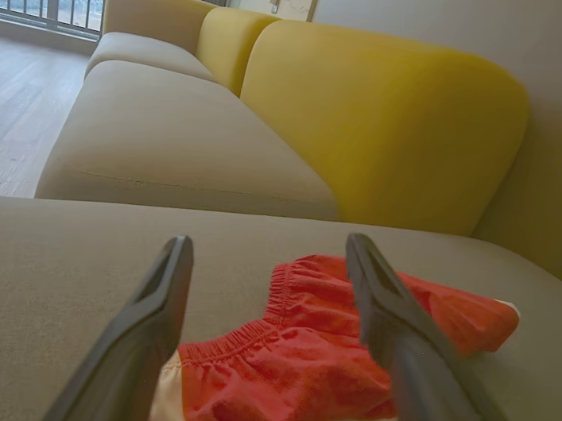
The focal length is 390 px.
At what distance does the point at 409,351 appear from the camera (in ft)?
0.228

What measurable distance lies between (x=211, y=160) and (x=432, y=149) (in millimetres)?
435

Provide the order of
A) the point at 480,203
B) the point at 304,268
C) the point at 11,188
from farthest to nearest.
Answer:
1. the point at 11,188
2. the point at 480,203
3. the point at 304,268

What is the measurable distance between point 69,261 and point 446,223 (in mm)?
768

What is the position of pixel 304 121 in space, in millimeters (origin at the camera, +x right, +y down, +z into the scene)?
(68, -257, 1119)

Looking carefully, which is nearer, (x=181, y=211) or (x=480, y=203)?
(x=181, y=211)

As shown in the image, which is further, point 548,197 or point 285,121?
point 285,121

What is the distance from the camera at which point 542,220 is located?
804 mm

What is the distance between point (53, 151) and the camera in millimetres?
683

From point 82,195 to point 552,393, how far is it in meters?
0.668

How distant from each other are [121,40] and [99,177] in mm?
1823

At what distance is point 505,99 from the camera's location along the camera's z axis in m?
0.775

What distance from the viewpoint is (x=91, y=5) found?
3.410 m

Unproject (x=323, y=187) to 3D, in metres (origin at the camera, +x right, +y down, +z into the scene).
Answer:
(0.095, -0.052, 0.866)

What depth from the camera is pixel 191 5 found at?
8.688ft

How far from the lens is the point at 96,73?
49.35 inches

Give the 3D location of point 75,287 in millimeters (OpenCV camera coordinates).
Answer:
(-168, 63, 310)

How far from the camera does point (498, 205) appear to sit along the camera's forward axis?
89.2 centimetres

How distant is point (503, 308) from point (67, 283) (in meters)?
0.377

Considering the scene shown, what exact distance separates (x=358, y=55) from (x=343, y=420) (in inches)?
34.69

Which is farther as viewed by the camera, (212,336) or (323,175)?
(323,175)

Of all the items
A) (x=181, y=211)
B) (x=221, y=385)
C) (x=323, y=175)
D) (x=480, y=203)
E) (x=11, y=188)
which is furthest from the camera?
(x=11, y=188)

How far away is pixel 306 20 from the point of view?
1938mm
